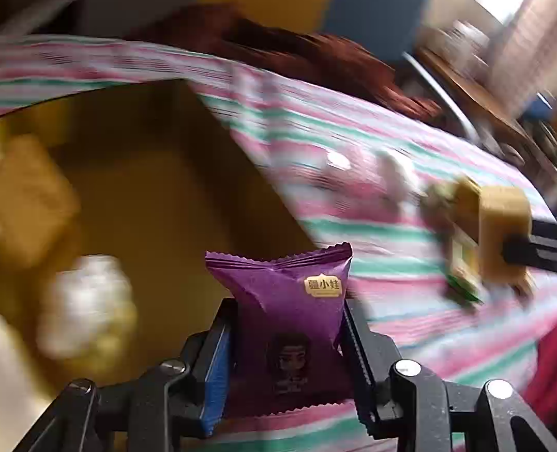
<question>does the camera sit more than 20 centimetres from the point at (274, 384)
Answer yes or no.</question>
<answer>No.</answer>
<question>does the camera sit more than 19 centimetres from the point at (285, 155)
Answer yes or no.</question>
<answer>Yes.</answer>
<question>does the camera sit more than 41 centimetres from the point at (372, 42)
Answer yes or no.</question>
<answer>Yes.</answer>
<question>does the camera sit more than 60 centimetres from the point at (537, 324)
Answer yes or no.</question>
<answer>No.</answer>
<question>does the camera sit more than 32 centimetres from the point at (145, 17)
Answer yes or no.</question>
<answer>Yes.</answer>
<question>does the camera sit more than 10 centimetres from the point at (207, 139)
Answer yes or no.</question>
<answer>Yes.</answer>
